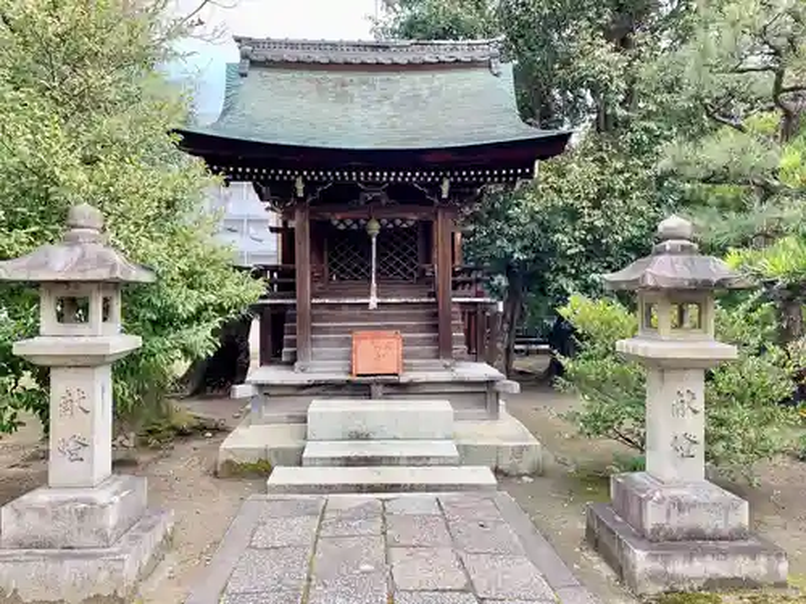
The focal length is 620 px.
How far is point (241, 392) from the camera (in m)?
7.055
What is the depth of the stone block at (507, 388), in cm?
707.4
